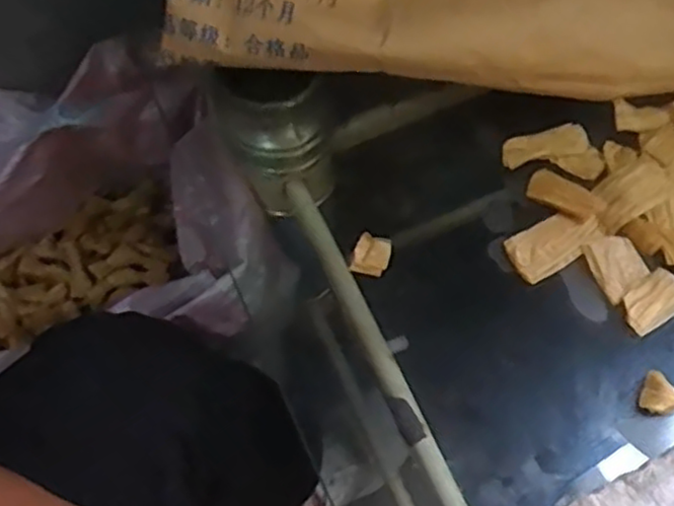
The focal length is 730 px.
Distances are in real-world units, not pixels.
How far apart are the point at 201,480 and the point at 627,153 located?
1.047 ft

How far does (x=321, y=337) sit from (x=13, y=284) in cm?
30.5

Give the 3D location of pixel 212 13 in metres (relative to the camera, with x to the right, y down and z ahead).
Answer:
(-0.074, -0.142, 0.437)

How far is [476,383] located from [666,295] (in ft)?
1.48

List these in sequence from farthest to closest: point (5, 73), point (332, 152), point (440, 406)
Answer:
1. point (440, 406)
2. point (5, 73)
3. point (332, 152)

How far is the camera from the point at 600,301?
39.7 cm

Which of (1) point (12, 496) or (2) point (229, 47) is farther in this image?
(2) point (229, 47)

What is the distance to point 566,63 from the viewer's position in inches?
16.28

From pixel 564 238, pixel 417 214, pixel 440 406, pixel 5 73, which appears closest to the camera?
pixel 564 238

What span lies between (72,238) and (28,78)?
0.15 metres

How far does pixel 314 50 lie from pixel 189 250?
266 millimetres

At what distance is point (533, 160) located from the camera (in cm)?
43.3

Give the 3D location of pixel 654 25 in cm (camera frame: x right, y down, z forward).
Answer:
(17.9, -12.8, 40.4)

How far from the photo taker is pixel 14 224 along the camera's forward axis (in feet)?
2.16

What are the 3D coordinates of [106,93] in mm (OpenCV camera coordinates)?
(-191, -133, 618)

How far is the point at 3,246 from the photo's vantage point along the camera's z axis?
2.218 ft

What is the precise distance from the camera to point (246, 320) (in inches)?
22.60

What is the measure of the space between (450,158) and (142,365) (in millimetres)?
353

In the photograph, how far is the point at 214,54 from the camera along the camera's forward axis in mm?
445

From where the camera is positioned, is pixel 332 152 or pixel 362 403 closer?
pixel 332 152

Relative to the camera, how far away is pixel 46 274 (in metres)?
0.67

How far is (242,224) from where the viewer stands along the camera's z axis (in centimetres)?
53.0

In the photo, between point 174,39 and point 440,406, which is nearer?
point 174,39
